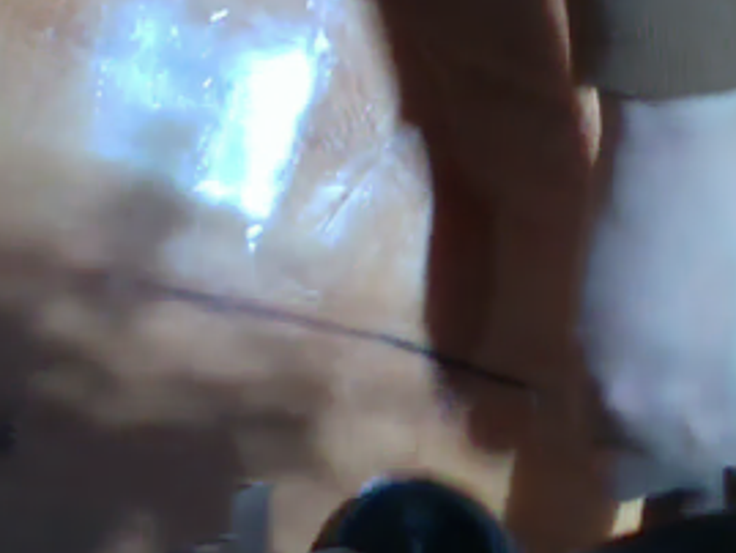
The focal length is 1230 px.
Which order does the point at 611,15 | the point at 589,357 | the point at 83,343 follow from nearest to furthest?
the point at 611,15
the point at 589,357
the point at 83,343

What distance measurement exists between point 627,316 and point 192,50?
7.31 inches

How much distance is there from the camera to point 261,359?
444mm

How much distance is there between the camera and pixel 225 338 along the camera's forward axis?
17.35 inches

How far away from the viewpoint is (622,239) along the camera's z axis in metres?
0.330

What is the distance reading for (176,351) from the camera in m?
0.437

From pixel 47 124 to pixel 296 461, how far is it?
14.9 centimetres

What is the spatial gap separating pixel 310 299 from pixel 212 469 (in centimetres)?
7.0

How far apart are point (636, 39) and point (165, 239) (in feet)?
0.620

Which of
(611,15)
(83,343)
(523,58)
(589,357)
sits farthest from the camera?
(523,58)

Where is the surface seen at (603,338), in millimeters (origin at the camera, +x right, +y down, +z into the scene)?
(63, 16, 338)

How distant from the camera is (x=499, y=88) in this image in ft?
1.502

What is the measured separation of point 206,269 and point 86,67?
0.083m

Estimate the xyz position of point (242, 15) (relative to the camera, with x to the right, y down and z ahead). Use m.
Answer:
(-0.045, -0.093, 0.433)

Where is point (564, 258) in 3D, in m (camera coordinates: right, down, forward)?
(0.073, -0.007, 0.469)

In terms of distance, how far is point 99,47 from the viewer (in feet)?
1.385

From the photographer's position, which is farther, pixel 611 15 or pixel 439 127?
pixel 439 127

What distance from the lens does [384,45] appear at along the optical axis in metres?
0.446

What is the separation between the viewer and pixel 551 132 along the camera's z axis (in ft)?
1.523

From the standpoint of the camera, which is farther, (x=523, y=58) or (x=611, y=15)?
(x=523, y=58)

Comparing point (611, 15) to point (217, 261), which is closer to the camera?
point (611, 15)

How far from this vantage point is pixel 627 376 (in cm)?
33.5

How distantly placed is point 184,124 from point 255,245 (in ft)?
0.164
